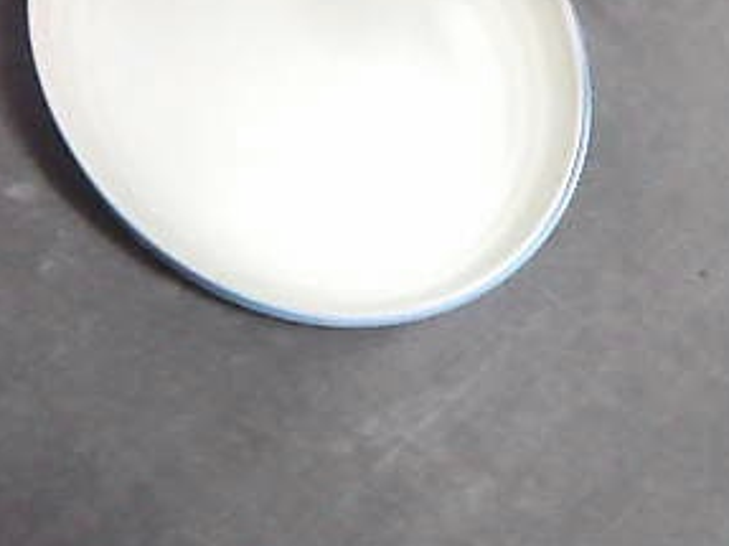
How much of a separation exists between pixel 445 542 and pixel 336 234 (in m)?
0.125

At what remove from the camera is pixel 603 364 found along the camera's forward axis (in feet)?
1.488

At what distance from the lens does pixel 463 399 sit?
0.429m

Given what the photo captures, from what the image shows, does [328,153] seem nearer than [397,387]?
No

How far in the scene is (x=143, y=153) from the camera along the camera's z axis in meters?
0.435

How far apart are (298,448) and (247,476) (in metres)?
0.021

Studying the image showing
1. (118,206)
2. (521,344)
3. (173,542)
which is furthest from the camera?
(521,344)

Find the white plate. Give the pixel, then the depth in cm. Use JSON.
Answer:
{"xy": [295, 46], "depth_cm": 48.9}

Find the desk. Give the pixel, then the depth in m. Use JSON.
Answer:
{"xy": [473, 506], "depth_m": 0.407}

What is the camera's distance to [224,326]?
0.418 m

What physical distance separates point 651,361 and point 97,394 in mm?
213

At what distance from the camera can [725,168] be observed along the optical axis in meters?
0.528

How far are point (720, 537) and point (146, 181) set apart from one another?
250mm

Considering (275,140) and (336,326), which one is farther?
(275,140)

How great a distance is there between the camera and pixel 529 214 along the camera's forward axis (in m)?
0.462

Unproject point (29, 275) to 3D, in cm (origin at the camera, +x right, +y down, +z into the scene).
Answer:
(-11.0, 0.2, 40.8)

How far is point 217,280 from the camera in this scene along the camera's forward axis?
40.8cm

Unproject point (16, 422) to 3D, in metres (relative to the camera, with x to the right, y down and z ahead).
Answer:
(-0.107, 0.048, 0.380)

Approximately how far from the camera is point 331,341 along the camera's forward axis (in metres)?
0.427
